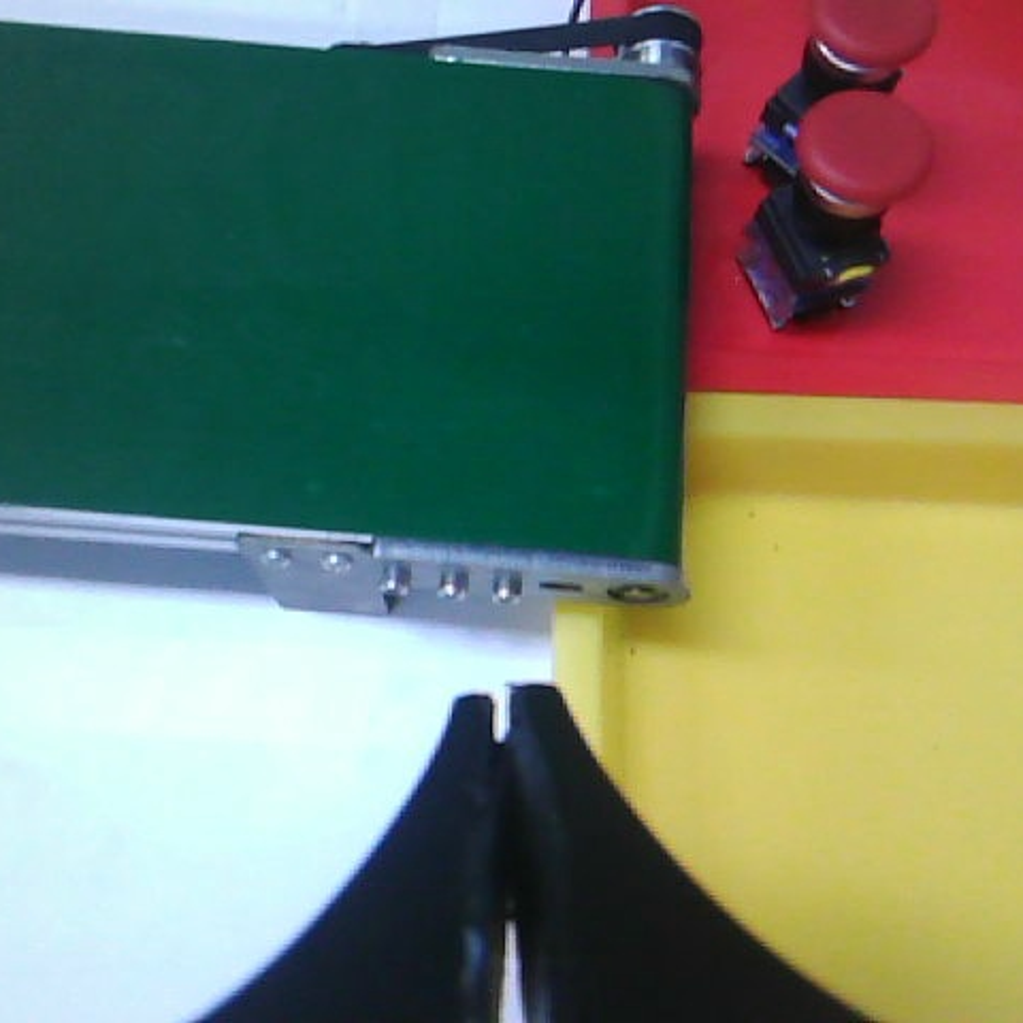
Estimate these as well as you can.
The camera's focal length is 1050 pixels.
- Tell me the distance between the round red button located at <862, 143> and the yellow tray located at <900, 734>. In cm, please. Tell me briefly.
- Best guess: 17.0 centimetres.
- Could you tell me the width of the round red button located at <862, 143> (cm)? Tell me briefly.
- Maybe 3.6 centimetres.
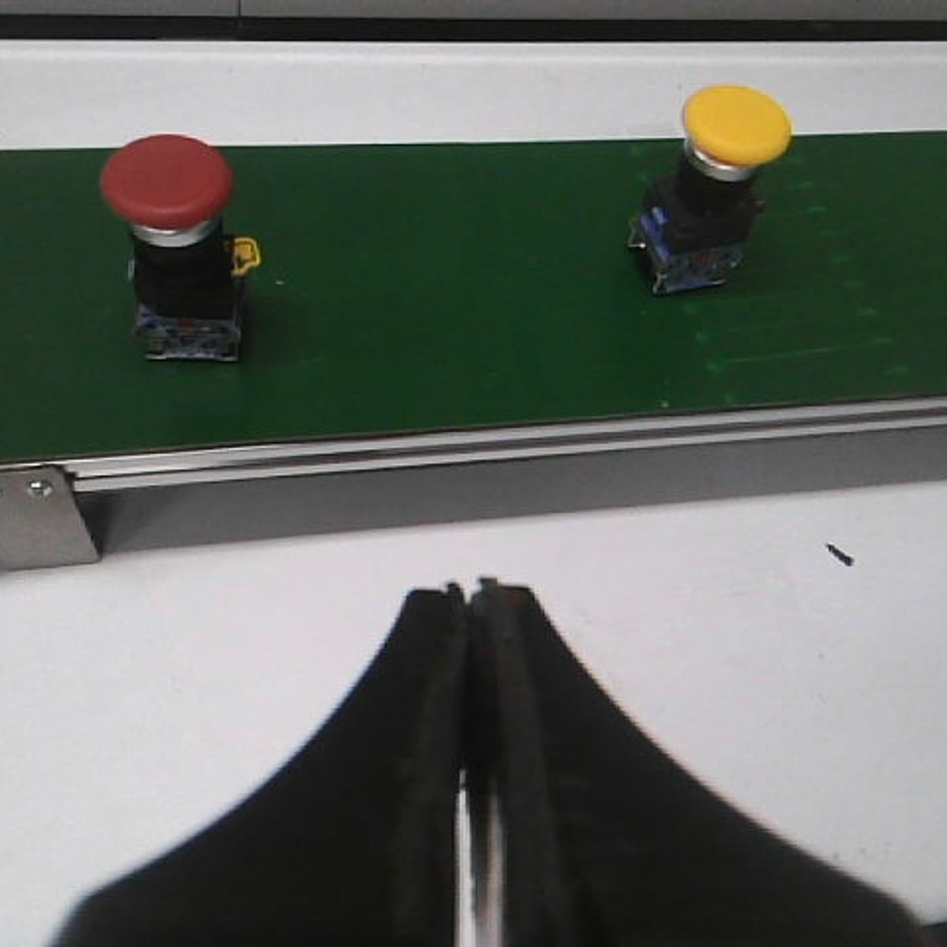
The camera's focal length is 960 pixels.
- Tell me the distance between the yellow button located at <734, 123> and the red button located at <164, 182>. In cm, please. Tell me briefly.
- Best guess: 19.1 centimetres.
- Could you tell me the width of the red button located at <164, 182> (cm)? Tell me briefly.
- Maybe 3.7 centimetres.
